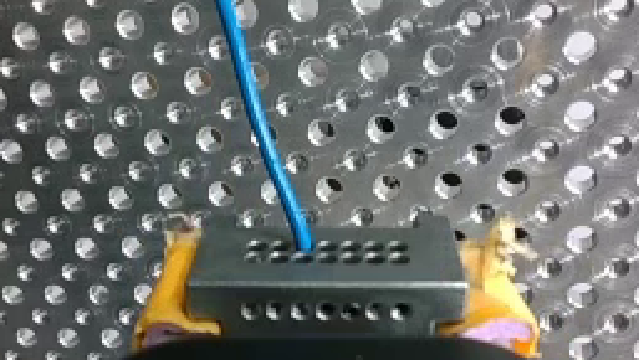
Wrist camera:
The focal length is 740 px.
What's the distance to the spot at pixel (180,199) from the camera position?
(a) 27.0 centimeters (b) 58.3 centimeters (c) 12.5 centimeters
(a)
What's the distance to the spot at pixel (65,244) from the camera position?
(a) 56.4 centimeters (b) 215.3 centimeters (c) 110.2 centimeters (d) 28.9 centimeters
(d)
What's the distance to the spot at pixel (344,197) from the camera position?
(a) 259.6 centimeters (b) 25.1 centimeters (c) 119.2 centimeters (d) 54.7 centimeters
(b)
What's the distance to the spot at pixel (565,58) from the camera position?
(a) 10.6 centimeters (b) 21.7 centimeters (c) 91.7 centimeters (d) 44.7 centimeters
(b)
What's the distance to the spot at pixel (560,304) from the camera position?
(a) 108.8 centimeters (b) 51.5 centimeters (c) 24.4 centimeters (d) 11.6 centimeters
(c)
